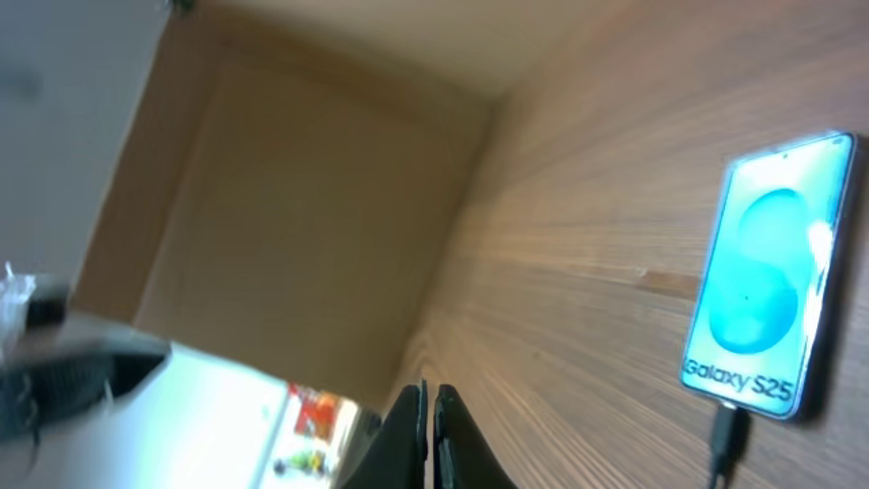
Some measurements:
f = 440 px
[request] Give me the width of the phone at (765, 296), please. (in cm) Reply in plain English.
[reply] A gripper closing on the phone at (765, 296) needs an opening of about 6.8 centimeters.
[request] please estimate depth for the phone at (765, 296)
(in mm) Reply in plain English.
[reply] Seen from the camera, the phone at (765, 296) lies at a depth of 228 millimeters.
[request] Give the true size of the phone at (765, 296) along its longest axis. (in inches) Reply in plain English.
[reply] At full length, the phone at (765, 296) measures close to 5.8 inches.
